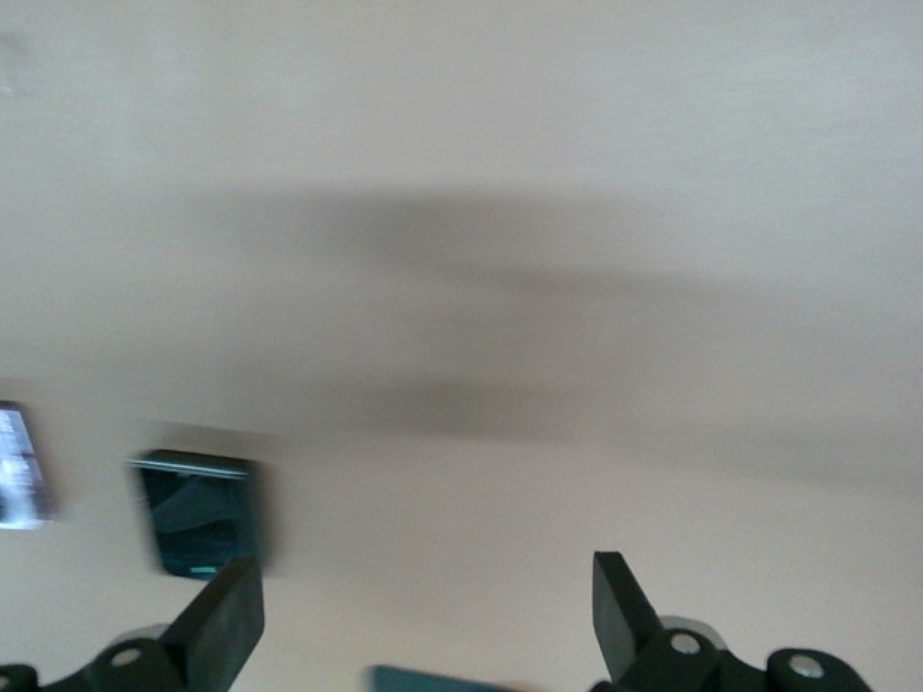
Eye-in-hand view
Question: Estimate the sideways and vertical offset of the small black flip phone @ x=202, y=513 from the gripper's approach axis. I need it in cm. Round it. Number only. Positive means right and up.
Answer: (-15, -5)

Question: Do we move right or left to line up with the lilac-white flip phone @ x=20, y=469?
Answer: left

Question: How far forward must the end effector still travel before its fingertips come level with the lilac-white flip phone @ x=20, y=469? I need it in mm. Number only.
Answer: 192

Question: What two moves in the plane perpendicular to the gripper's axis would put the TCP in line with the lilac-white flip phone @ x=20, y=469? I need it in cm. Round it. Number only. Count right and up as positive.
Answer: (-28, -3)

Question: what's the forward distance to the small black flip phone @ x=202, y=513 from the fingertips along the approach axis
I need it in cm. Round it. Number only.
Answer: 17

